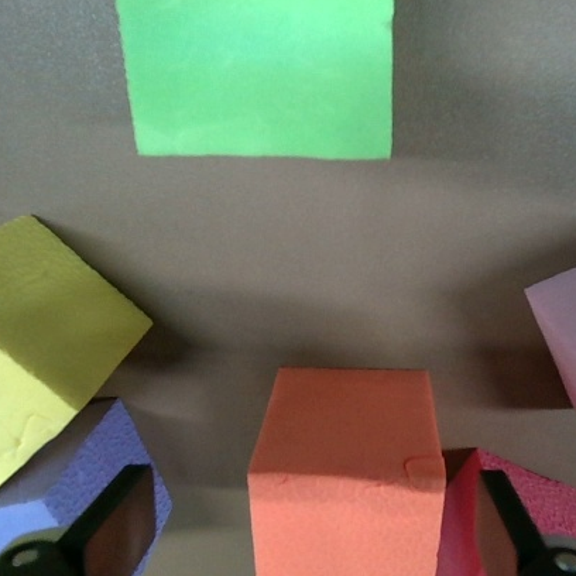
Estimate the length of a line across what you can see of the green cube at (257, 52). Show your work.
Physical span ≈ 5.9 cm
Edge pixels: (123, 52), (391, 52)
Span in the image = 391 - 123 = 268 px
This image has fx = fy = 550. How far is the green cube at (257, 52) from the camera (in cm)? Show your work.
Depth = focal length * physical span / span in the image = 550 * 5.9 / 268 = 12.1 cm
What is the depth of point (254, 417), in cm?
22.9
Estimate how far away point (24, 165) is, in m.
0.191
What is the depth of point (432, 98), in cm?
17.8
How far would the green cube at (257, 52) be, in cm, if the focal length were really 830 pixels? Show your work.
Depth = focal length * physical span / span in the image = 830 * 5.9 / 268 = 18.3 cm
